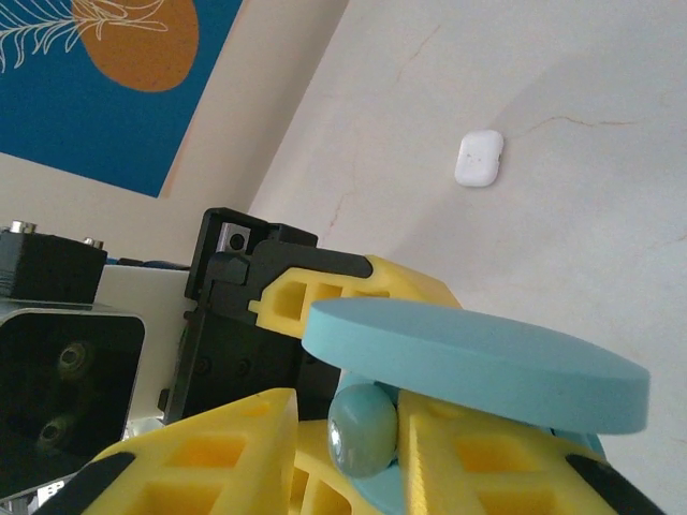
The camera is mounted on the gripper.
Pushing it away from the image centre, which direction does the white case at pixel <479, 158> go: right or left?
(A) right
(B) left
(A) right
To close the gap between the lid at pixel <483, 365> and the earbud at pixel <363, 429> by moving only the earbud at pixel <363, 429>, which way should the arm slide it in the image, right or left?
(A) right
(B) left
(A) right
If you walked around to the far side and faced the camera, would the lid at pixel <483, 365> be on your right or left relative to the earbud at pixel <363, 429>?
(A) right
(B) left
(B) left
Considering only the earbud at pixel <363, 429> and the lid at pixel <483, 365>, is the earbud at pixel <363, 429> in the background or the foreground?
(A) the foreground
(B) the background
(B) the background
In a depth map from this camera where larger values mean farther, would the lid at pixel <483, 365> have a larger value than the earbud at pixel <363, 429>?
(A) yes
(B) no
(B) no
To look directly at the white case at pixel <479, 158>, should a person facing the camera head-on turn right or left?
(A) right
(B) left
(B) left
